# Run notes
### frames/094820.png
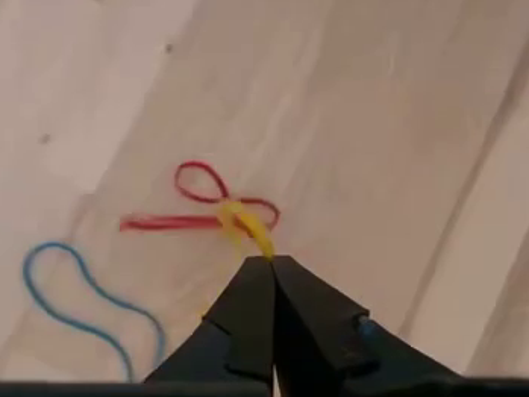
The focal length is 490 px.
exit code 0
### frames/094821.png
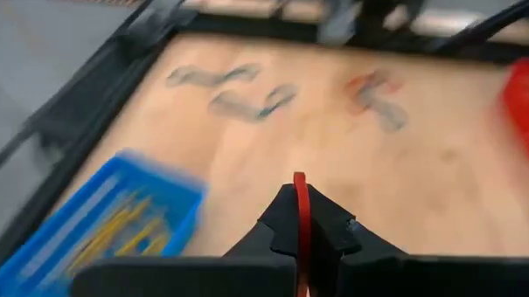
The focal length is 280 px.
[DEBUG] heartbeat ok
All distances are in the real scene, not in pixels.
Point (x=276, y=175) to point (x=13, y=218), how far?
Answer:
11.1 in.
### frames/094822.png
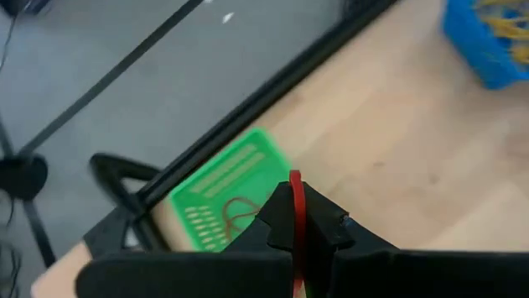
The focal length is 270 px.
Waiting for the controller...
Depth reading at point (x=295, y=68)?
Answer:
11.6 in.
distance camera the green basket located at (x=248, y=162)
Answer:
11.2 in.
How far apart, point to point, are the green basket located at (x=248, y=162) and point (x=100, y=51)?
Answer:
66.4 in.
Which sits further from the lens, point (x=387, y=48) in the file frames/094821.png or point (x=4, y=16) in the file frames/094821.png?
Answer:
Point (x=4, y=16) in the file frames/094821.png.
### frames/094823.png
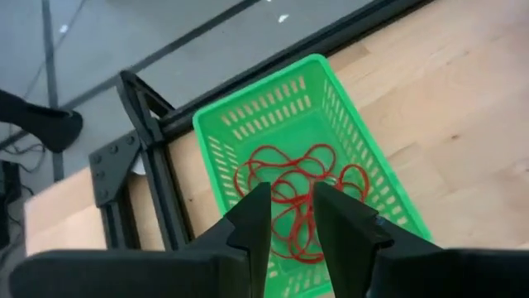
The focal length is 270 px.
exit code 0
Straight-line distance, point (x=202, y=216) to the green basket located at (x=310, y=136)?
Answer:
4.7 in.
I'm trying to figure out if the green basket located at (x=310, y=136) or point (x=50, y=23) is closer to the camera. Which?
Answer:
The green basket located at (x=310, y=136).
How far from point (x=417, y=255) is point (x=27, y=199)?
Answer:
75.8 in.
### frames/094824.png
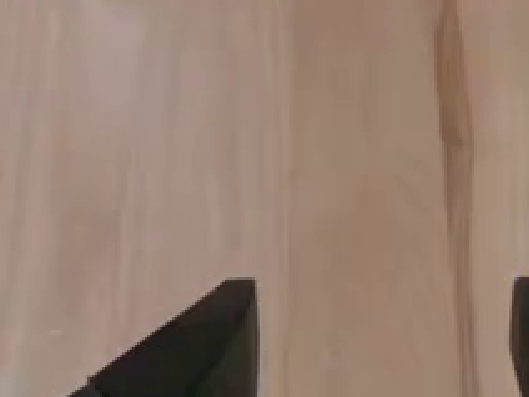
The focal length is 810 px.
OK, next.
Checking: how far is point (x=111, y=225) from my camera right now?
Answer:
8.9 in.
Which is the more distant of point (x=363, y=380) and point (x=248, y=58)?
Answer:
Point (x=248, y=58).
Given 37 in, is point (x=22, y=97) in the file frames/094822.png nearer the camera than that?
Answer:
Nope.
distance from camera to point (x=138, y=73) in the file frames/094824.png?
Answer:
9.7 in.
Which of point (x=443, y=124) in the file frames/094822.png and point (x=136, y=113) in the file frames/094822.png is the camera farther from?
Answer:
Point (x=136, y=113) in the file frames/094822.png.
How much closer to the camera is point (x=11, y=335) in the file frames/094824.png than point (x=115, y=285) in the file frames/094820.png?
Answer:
1.9 in.
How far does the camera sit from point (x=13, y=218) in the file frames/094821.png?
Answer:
11.6 in.
